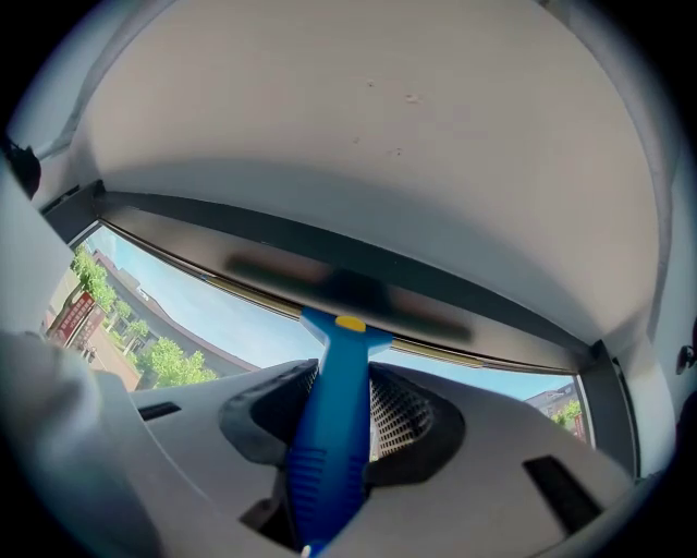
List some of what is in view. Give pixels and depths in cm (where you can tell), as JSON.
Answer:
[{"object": "blade", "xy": [290, 307]}, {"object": "squeegee", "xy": [334, 431], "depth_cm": 5.9}]

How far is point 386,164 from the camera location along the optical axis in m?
0.106

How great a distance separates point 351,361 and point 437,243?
0.129 meters

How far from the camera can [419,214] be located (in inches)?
5.02

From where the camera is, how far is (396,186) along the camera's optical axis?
117mm

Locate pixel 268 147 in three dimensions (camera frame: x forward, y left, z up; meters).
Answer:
(0.110, 0.067, 0.117)

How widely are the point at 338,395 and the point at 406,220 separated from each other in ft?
0.461

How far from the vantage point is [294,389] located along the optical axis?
71 mm

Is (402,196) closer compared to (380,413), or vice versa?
(380,413)

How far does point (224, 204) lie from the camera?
154 mm

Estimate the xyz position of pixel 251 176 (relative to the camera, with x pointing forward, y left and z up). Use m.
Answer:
(0.130, 0.093, 0.105)

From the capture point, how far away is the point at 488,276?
0.150m

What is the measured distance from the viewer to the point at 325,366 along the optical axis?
0.088m

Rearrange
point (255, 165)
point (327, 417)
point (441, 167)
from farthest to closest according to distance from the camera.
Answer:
point (255, 165) → point (441, 167) → point (327, 417)

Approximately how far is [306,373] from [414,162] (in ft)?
0.516

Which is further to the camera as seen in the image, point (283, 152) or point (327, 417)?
point (283, 152)

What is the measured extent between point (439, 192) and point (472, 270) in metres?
0.094

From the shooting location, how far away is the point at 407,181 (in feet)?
0.366
